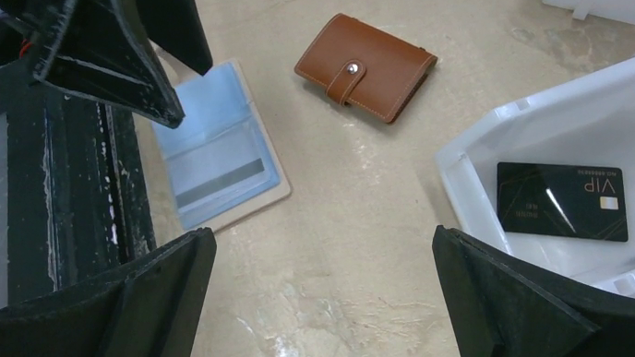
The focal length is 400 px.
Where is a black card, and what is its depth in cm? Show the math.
Location: (560, 201)
Endpoints: (560, 236), (564, 165)
Span in the image = sqrt((564 - 560)^2 + (236 - 165)^2) = 71 px
Real span: about 5.3 cm
Distance from the camera = focal length * real span / span in the image = 400 * 5.3 / 71 = 29.9 cm
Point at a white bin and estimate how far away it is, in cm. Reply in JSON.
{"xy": [521, 113], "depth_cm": 24.5}
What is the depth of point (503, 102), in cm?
33.3
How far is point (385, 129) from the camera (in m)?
0.35
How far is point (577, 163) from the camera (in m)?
0.30
